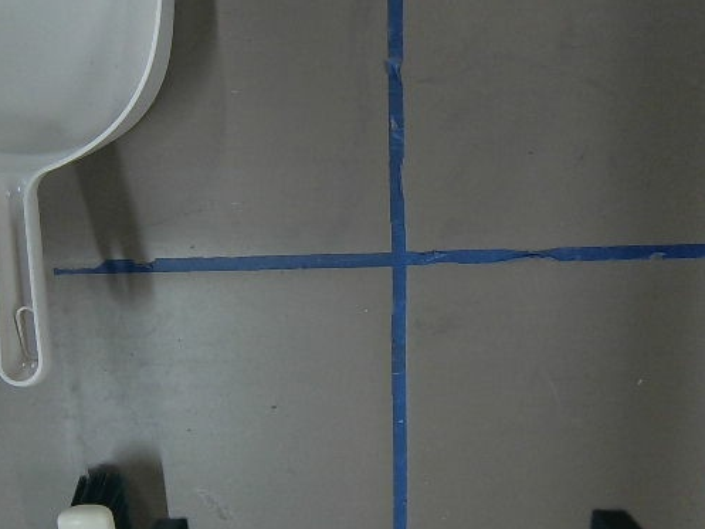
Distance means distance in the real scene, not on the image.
How far is it from the spot at pixel 446,26 over to the spot at pixel 461,246? 146 millimetres
Roughly how far is the spot at pixel 176,200 from the spot at pixel 101,0 in the actual scene? 141 millimetres
What is the distance between the camera and the spot at pixel 187,318? 479 millimetres
Estimate the real-world distance between the spot at pixel 287,131 and the spot at pixel 187,318. 153 millimetres
What distance separates the spot at pixel 287,131 from the camera? 457 millimetres
Tell me the distance from the viewpoint to the spot at pixel 665,277. 465 millimetres
How far away from the viewer does the spot at pixel 446,26 sit? 440 millimetres
How much distance separates the camera from the spot at pixel 461,246? 464 millimetres
